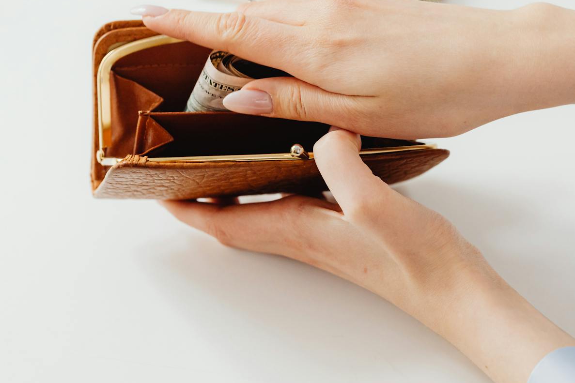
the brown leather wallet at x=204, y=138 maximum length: 17 centimetres
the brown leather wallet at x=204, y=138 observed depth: 51 centimetres
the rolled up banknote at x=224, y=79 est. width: 3 centimetres
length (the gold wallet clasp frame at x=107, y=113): 16 centimetres
